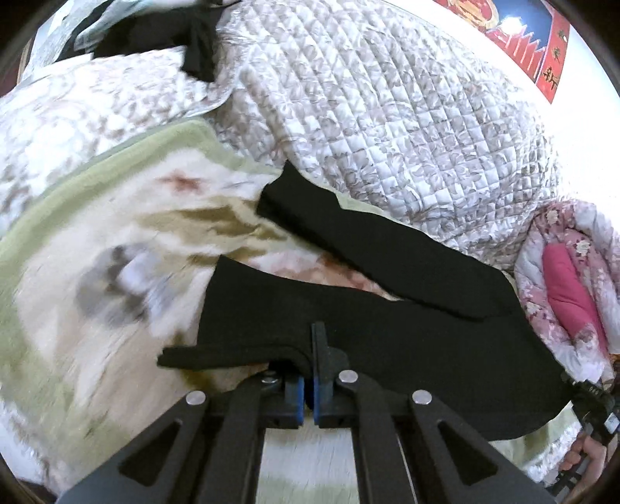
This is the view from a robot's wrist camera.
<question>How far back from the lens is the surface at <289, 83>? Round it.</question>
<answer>It's about 35 centimeters away.</answer>
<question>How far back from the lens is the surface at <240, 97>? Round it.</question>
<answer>It's about 35 centimeters away.</answer>
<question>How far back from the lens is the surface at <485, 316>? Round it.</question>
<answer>It's about 21 centimeters away.</answer>
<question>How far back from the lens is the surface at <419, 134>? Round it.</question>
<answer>It's about 39 centimeters away.</answer>
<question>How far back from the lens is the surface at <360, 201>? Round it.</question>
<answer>It's about 46 centimeters away.</answer>
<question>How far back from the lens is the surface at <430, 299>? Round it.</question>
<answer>It's about 22 centimeters away.</answer>
